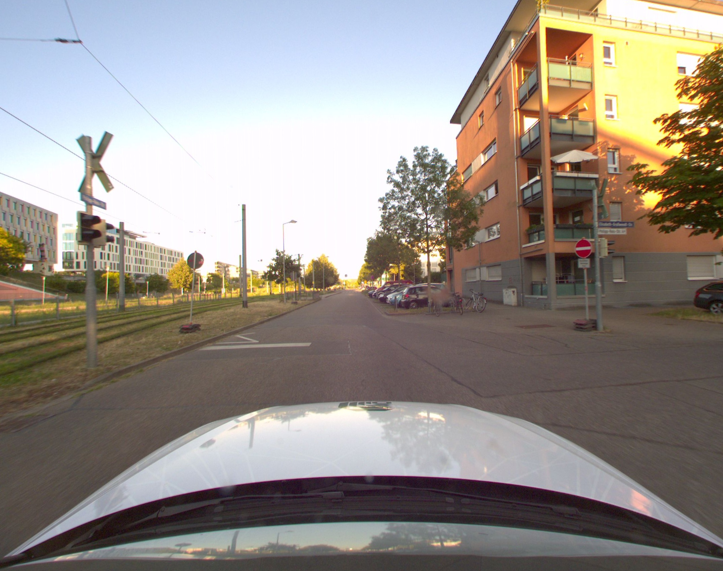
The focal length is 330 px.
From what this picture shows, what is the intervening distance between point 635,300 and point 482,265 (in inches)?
368

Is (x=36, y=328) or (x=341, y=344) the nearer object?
(x=341, y=344)

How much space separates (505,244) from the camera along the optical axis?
20806 mm

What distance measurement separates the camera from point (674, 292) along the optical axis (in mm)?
17432

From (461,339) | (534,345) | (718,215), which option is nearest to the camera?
(534,345)

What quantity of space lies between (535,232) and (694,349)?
441 inches

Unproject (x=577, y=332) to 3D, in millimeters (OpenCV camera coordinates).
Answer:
(6773, 1455, 10293)

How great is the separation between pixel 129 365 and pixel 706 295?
20.3 meters

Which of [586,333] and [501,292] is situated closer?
[586,333]

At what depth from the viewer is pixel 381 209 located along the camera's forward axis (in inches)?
750

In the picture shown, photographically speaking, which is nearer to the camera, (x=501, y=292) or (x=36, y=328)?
(x=36, y=328)

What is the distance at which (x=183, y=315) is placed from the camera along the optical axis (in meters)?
18.2

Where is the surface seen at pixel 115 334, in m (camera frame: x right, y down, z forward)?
(-8.55, 1.66, 11.31)

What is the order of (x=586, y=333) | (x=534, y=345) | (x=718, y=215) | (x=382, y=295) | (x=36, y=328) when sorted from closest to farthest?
(x=534, y=345) < (x=586, y=333) < (x=718, y=215) < (x=36, y=328) < (x=382, y=295)

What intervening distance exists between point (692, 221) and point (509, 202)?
9.06m

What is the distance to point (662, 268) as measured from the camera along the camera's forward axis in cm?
1732

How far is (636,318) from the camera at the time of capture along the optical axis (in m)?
12.3

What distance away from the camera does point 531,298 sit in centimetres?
1793

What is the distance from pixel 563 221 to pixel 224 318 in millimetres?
19807

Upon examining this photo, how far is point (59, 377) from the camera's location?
19.2 feet

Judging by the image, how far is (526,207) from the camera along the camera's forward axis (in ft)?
60.6

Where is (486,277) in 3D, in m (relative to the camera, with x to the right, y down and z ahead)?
(9.18, -0.61, 23.86)

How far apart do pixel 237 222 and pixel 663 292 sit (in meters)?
26.4
